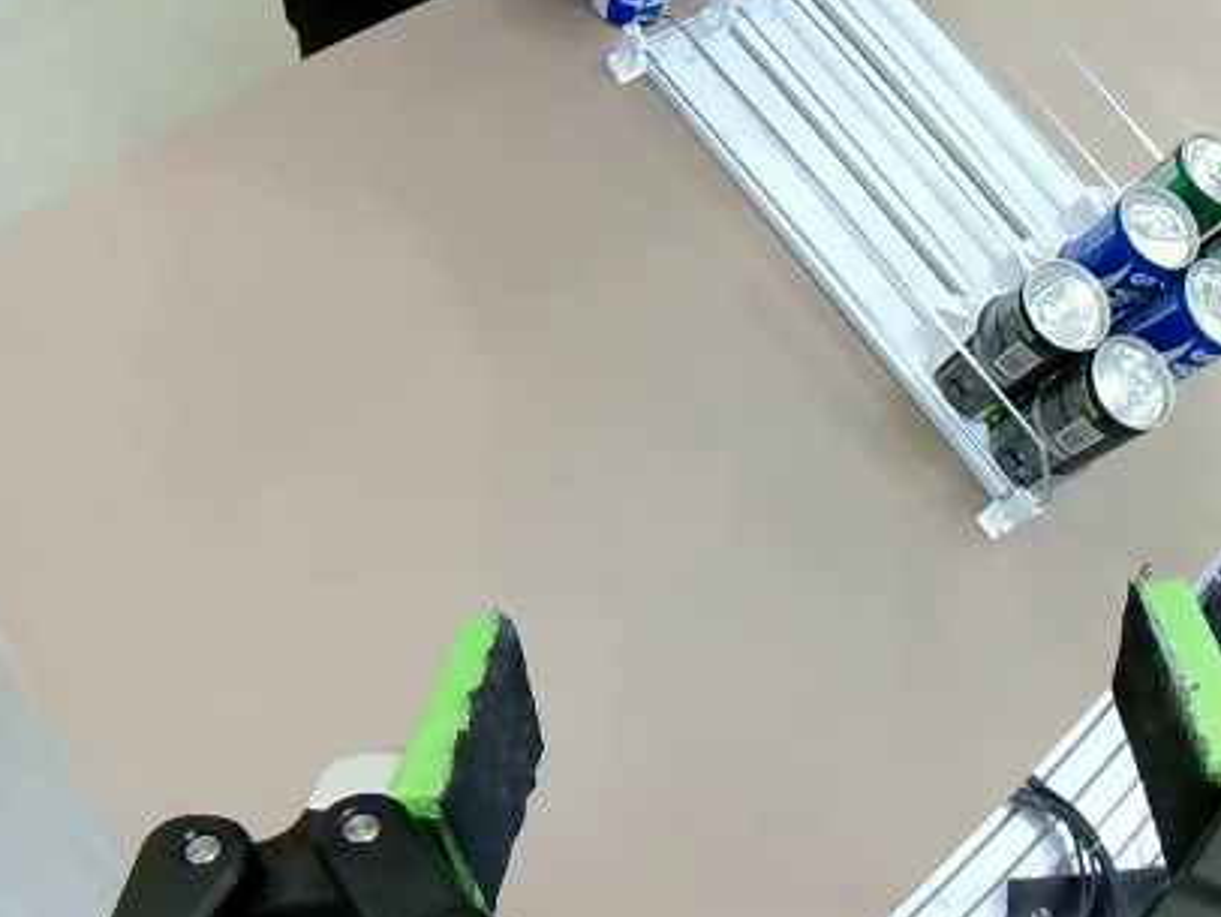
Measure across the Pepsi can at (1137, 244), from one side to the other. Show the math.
Real size ≈ 5.2 cm
Opposite edges: (1107, 211), (1172, 282)
Size in the image = √((1172 - 1107)² + (282 - 211)²) = 96 px
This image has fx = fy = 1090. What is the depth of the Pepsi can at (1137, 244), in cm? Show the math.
Depth = focal length × real size / size in the image = 1090 × 5.2 / 96 = 59.0 cm
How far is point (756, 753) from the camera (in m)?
0.537
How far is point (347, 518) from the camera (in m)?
0.527
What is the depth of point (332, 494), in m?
0.529
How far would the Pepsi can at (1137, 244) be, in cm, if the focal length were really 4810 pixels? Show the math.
Depth = focal length × real size / size in the image = 4810 × 5.2 / 96 = 260.5 cm
